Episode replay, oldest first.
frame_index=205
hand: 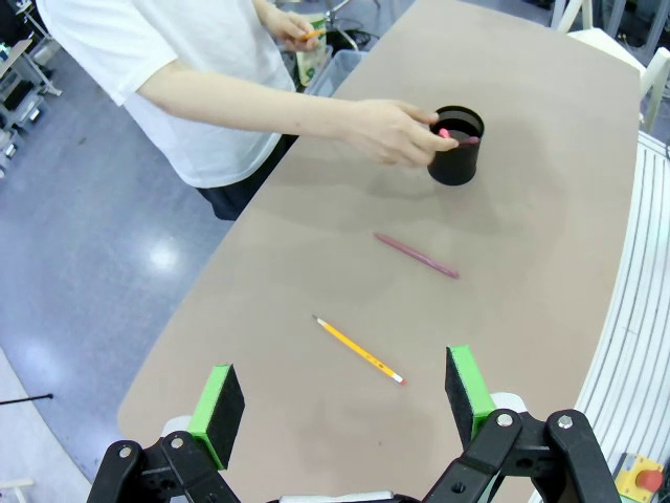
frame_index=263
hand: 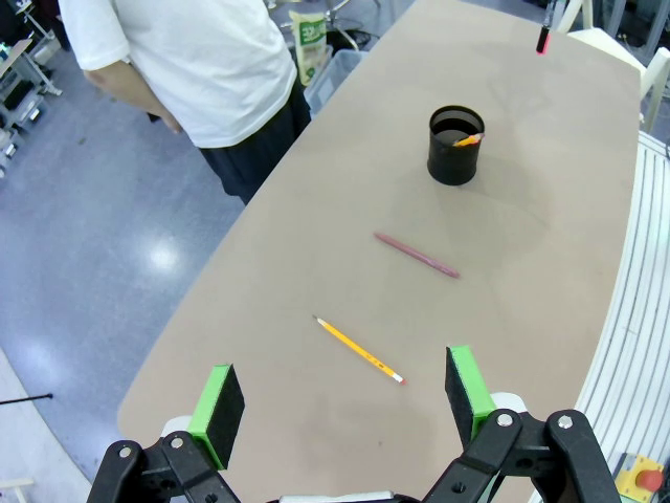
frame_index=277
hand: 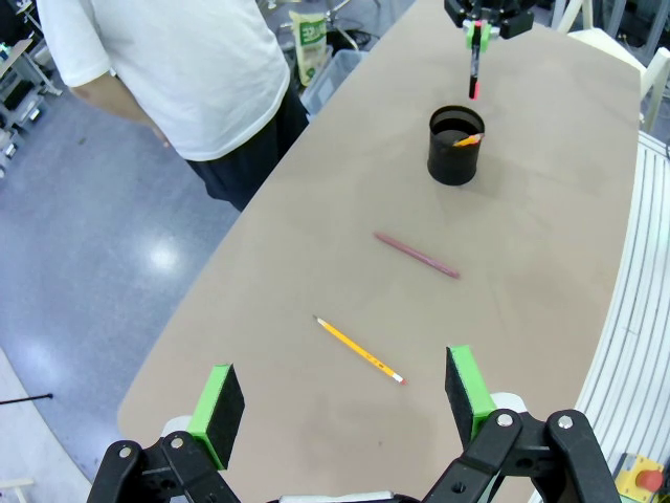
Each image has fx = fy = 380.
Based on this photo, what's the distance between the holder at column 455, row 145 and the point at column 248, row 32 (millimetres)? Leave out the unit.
505
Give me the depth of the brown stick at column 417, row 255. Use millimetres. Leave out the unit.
549
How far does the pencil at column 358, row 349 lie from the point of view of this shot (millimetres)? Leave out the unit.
509
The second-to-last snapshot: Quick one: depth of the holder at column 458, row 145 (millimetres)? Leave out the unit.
497
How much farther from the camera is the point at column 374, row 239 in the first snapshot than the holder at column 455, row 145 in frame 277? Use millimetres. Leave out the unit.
78
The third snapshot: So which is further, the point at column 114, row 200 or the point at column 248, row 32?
point at column 114, row 200
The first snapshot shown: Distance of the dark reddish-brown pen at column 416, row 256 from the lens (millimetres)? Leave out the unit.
549
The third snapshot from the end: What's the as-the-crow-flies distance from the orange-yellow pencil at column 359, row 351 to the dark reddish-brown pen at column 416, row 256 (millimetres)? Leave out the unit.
162
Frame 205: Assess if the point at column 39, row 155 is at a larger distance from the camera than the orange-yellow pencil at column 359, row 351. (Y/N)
Y
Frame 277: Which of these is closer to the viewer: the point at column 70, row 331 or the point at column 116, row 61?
point at column 116, row 61
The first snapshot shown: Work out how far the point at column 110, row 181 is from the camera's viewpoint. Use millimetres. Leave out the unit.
2123
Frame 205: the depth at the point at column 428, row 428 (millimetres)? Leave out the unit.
457
